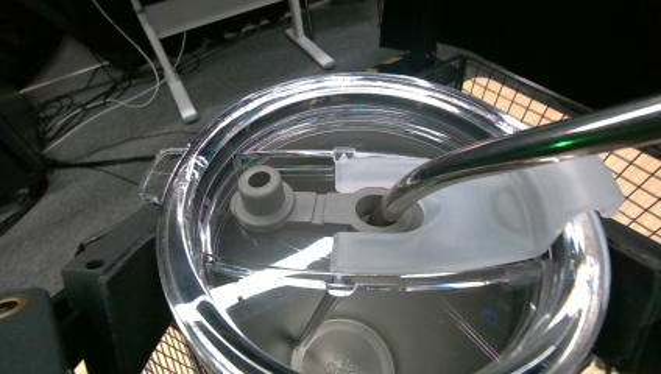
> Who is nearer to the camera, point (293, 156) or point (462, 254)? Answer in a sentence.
It looks like point (462, 254) is nearer.
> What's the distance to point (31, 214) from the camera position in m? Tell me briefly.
Depth: 1.3 m.
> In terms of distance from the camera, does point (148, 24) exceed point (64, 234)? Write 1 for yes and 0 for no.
1
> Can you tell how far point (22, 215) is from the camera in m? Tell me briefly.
Approximately 1.3 m.
